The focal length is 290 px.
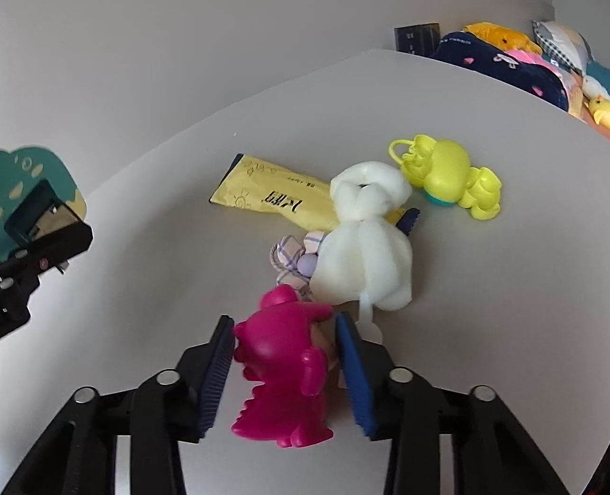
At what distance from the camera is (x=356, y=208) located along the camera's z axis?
0.437 feet

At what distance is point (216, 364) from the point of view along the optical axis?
0.087 metres

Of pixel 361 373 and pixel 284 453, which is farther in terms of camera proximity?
pixel 284 453

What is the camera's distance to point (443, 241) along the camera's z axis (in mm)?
159

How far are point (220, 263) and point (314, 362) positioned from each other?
4.17 inches

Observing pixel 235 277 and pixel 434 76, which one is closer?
pixel 235 277

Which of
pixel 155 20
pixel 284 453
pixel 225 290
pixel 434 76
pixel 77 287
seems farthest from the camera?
pixel 434 76

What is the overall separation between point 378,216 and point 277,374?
81mm

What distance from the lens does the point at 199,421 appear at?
6.4cm

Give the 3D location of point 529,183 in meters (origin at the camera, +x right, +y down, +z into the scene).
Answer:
(0.180, -0.051, 0.174)

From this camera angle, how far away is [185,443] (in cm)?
10.9

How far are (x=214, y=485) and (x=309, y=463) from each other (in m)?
0.047

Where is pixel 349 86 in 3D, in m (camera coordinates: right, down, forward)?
(0.060, -0.205, 0.326)

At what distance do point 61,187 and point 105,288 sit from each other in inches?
3.36

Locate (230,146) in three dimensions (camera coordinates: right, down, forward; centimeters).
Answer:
(-7.4, -10.3, 27.4)

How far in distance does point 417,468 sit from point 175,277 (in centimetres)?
17.5

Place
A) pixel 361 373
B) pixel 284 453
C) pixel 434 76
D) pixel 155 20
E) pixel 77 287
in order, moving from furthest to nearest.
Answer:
pixel 434 76 > pixel 155 20 > pixel 77 287 > pixel 284 453 > pixel 361 373

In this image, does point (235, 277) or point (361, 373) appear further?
point (235, 277)

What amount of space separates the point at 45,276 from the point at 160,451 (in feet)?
0.950

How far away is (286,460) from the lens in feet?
0.333

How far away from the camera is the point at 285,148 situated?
0.250 meters

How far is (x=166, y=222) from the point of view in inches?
8.50

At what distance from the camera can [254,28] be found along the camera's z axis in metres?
0.303
